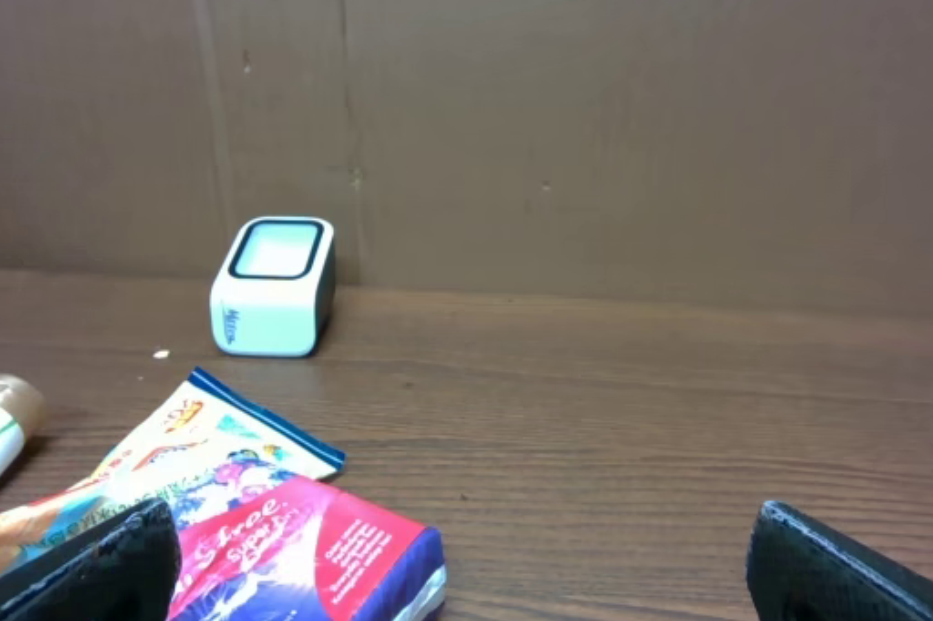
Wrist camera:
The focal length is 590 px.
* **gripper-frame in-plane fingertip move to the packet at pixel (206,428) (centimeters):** left: 15.2, down: 13.5
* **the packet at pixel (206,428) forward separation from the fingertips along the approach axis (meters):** 0.218
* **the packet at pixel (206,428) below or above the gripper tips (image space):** above
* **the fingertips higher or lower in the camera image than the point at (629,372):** lower
